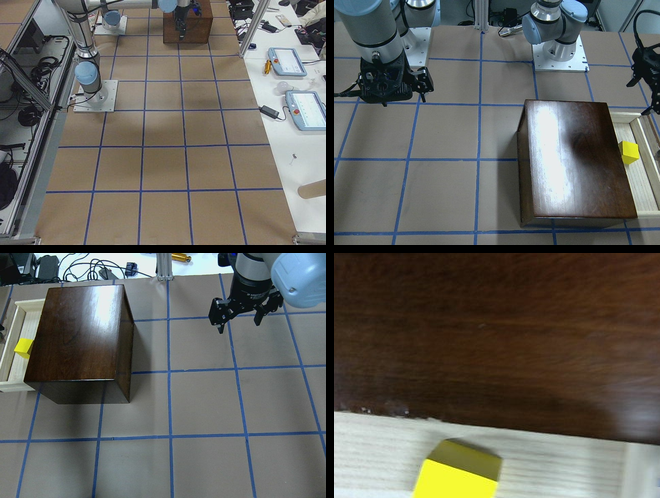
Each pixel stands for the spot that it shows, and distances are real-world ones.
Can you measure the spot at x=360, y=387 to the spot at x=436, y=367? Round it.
4 centimeters

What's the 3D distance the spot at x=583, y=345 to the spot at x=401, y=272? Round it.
10 centimeters

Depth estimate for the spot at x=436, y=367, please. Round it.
22 centimeters

